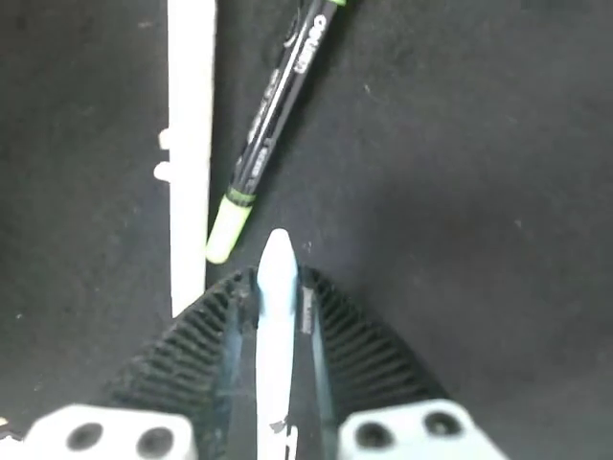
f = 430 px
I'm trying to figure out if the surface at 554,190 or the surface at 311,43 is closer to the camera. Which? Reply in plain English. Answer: The surface at 554,190 and the surface at 311,43 differ in depth, and the closer of them is the surface at 311,43.
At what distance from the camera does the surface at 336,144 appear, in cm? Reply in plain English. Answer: The camera's distance to the surface at 336,144 comes out to 14.8 centimetres.
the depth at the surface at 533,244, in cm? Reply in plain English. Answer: Relative to the camera, the surface at 533,244 sits at a depth of 16.0 centimetres.
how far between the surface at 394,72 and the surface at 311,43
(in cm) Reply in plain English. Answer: From the surface at 394,72 to the surface at 311,43 it is 2.7 centimetres.
